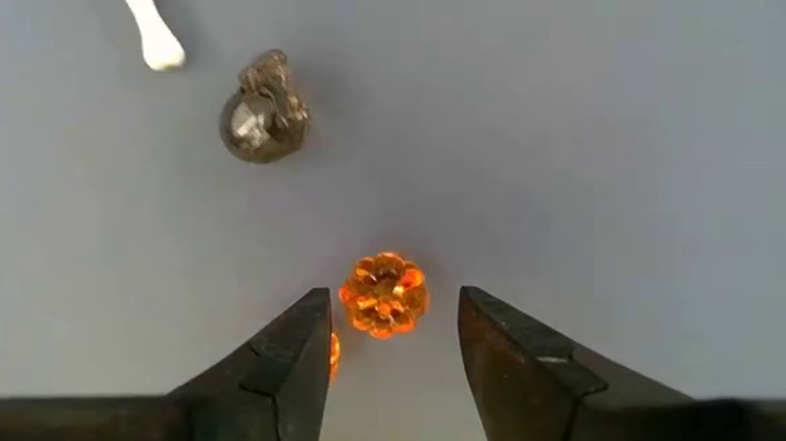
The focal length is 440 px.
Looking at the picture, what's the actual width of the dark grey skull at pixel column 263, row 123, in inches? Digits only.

0.8

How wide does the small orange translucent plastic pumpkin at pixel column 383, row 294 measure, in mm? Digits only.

22

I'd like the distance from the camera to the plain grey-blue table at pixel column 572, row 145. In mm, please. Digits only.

107

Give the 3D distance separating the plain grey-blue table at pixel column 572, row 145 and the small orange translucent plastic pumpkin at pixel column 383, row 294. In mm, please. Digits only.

60

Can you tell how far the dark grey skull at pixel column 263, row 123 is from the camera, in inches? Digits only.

3.9

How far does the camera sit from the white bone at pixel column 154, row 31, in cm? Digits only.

10.2

